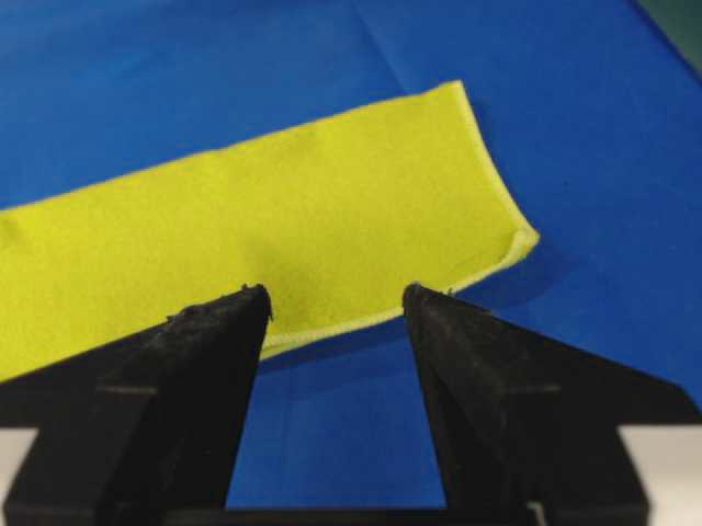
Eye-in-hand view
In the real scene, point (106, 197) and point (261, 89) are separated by 0.125 m, point to point.
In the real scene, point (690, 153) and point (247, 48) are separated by 0.282 m, point to point.
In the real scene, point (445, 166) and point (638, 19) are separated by 0.186 m, point to point.
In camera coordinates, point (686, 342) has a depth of 0.324 m.
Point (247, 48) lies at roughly 0.477 m from the camera.
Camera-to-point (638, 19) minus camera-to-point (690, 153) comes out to 0.072 m.
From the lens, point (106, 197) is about 0.388 m away.
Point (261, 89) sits 0.451 m from the camera.
